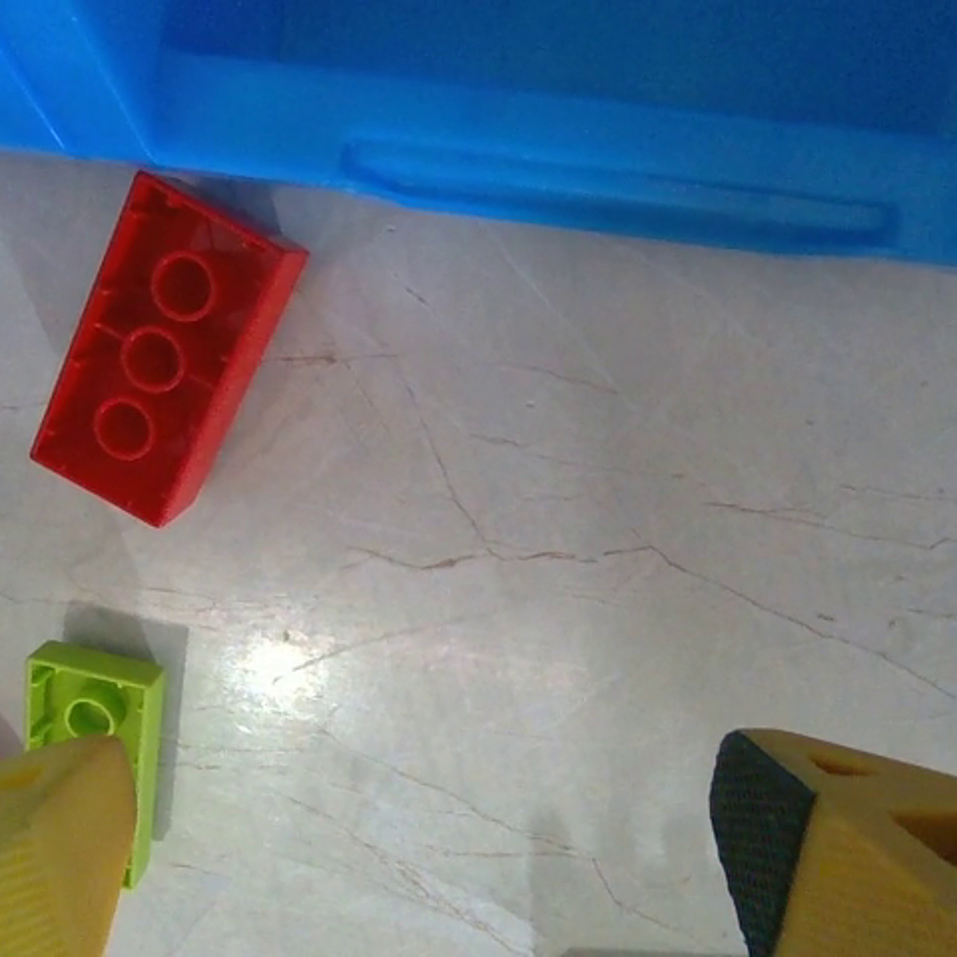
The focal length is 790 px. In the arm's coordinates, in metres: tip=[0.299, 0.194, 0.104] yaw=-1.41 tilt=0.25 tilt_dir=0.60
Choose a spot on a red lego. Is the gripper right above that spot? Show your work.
Red lego: at (192, 288)
Going straight down, the gripper lands at: (462, 540)
Gap right in the picture ≈ -0.053 m
Gap up in the picture ≈ 0.057 m
Picture right, in the arm's axes = (cos(yaw), sin(yaw)) = (cos(-1.41), sin(-1.41)) = (0.160, -0.987)
Picture up, in the arm's axes = (-sin(yaw), cos(yaw)) = (0.987, 0.160)
Move = gap right · picture right + gap up · picture up = -0.053 · (0.160, -0.987) + 0.057 · (0.987, 0.160) = (0.048, 0.061) m
New position = tip + move = (0.299, 0.194) + (0.048, 0.061) = (0.347, 0.255) m
Length of the move = √(0.048² + 0.061²) = 0.078 m
Lined up (within 0.02 m)? 0.078 ≥ 0.02, so no
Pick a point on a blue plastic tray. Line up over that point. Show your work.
Blue plastic tray: at (786, 174)
Going straight down, the gripper lands at: (462, 540)
Gap right in the picture ≈ 0.046 m
Gap up in the picture ≈ 0.071 m
Picture right, in the arm's axes = (cos(yaw), sin(yaw)) = (cos(-1.41), sin(-1.41)) = (0.160, -0.987)
Picture up, in the arm's axes = (-sin(yaw), cos(yaw)) = (0.987, 0.160)
Move = gap right · picture right + gap up · picture up = 0.046 · (0.160, -0.987) + 0.071 · (0.987, 0.160) = (0.077, -0.034) m
New position = tip + move = (0.299, 0.194) + (0.077, -0.034) = (0.376, 0.160) m
Length of the move = √(0.077² + (-0.034)²) = 0.084 m
Already lined up (within 0.02 m)? 0.084 ≥ 0.02, so no
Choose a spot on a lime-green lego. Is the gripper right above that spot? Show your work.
Lime-green lego: at (86, 692)
Going straight down, the gripper lands at: (462, 540)
Gap right in the picture ≈ -0.092 m
Gap up in the picture ≈ -0.039 m
Picture right, in the arm's axes = (cos(yaw), sin(yaw)) = (cos(-1.41), sin(-1.41)) = (0.160, -0.987)
Picture up, in the arm's axes = (-sin(yaw), cos(yaw)) = (0.987, 0.160)
Move = gap right · picture right + gap up · picture up = -0.092 · (0.160, -0.987) + (-0.039) · (0.987, 0.160) = (-0.053, 0.085) m
New position = tip + move = (0.299, 0.194) + (-0.053, 0.085) = (0.246, 0.279) m
Length of the move = √((-0.053)² + 0.085²) = 0.100 m
Lined up (within 0.02 m)? 0.100 ≥ 0.02, so no
